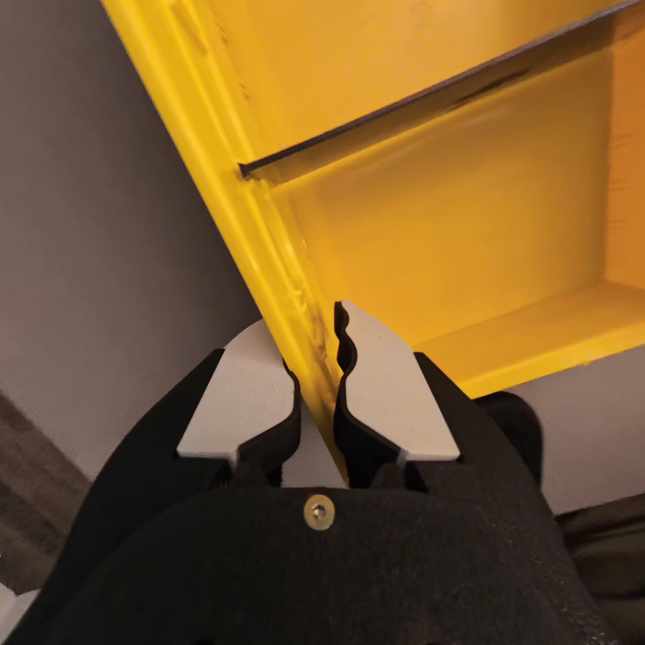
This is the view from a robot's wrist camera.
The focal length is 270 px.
does the yellow plastic bin located at (454, 216) sit further than 10 centimeters away from the lens yes
Quick one: depth of pixel (533, 141) in centimetres? Roughly 15.5 centimeters from the viewpoint.
what is distance between pixel (110, 131) and the yellow plastic bin located at (454, 216)
Report lengths in centimetres. I get 19.9 centimeters.
In this photo, does pixel (451, 178) lie less than 34 centimeters from the point the shot was taken from? yes
